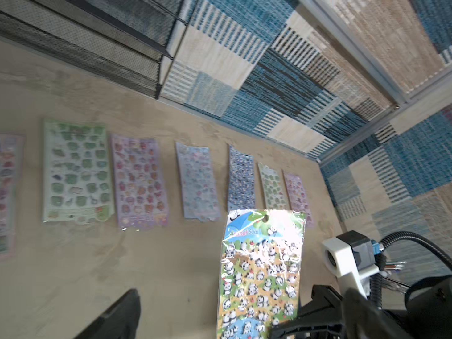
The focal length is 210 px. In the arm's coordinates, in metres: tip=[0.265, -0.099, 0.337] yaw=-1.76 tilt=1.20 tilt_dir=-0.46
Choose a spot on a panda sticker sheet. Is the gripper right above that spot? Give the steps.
Panda sticker sheet: pixel (264, 235)
Going straight down, the gripper lands at: (120, 330)
Gap right in the picture ≈ 0.077 m
Gap up in the picture ≈ 0.071 m
Picture right, in the arm's axes = (cos(yaw), sin(yaw)) = (cos(-1.76), sin(-1.76)) = (-0.188, -0.982)
Picture up, in the arm's axes = (-sin(yaw), cos(yaw)) = (0.982, -0.188)
Move = gap right × picture right + gap up × picture up = 0.077 × (-0.188, -0.982) + 0.071 × (0.982, -0.188) = (0.055, -0.089) m
New position = tip + move = (0.265, -0.099) + (0.055, -0.089) = (0.320, -0.188) m
Distance to move = √(0.055² + (-0.089)²) = 0.105 m
Lined up (within 0.02 m)? 0.105 ≥ 0.02, so no
